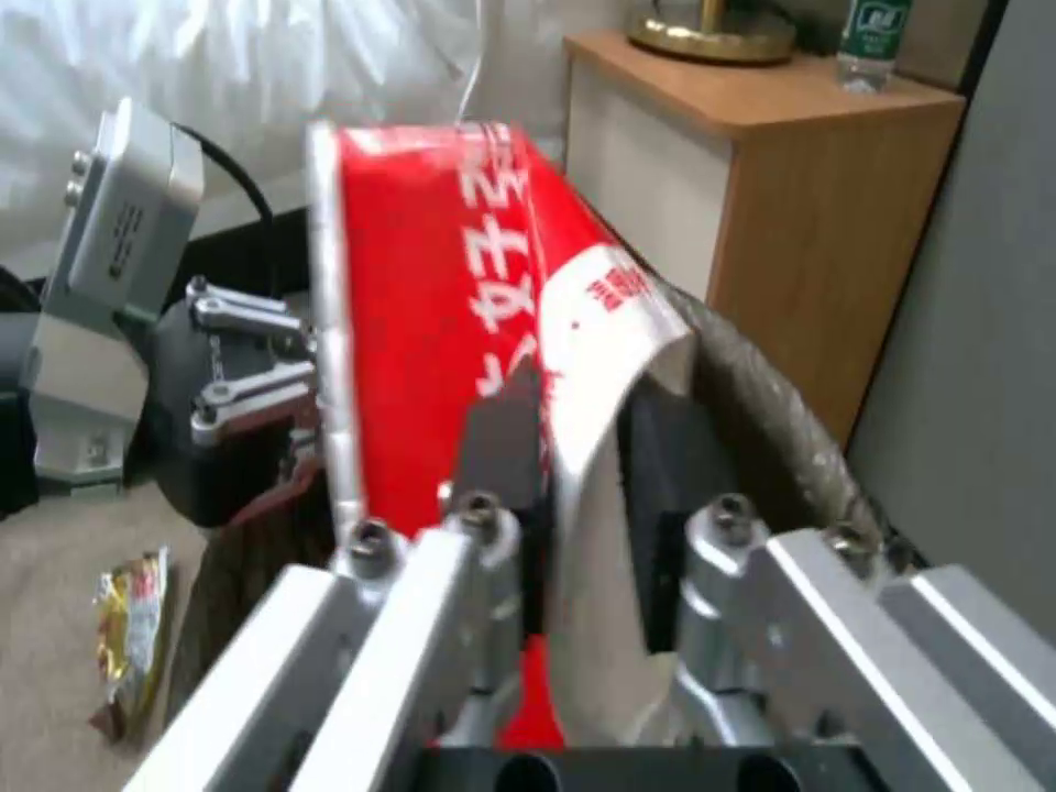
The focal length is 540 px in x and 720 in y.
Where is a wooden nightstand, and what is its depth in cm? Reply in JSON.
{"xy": [771, 190], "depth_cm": 52.4}
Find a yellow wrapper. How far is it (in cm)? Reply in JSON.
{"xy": [133, 590], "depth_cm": 68.0}
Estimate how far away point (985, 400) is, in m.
0.609
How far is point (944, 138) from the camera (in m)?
0.586
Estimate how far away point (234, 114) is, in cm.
63.7
